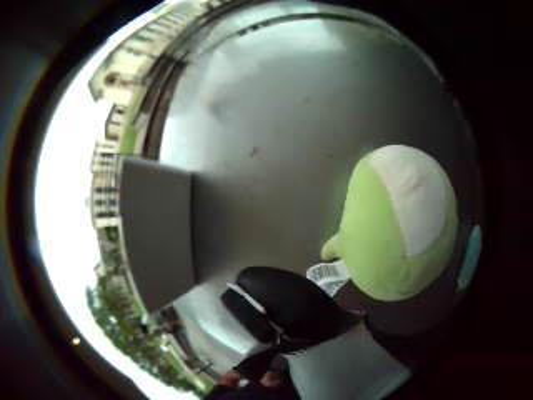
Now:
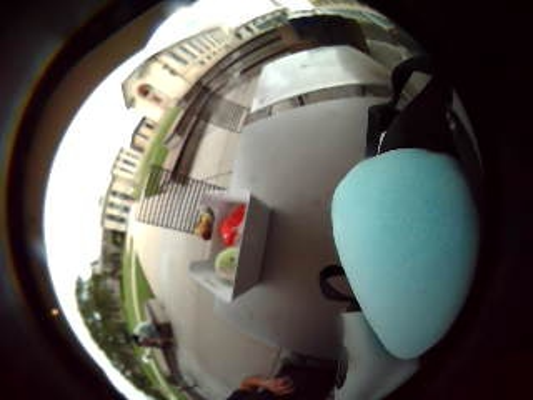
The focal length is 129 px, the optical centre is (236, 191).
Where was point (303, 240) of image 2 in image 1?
[249, 236]
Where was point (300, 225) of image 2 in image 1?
[242, 210]
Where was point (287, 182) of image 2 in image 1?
[221, 137]
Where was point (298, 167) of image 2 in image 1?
[238, 109]
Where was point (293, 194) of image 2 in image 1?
[230, 154]
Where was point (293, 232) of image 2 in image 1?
[233, 221]
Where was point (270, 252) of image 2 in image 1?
[207, 250]
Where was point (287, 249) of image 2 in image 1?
[226, 247]
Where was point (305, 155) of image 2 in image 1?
[249, 89]
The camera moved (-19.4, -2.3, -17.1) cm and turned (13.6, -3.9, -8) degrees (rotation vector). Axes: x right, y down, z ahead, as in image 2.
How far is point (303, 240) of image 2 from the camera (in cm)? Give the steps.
In image 1: (249, 236)
Lens distortion: too large to triangulate
Estimated depth: about 37.1 cm
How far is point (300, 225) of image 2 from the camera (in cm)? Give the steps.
In image 1: (242, 210)
Lens distortion: too large to triangulate
Estimated depth: about 39.4 cm
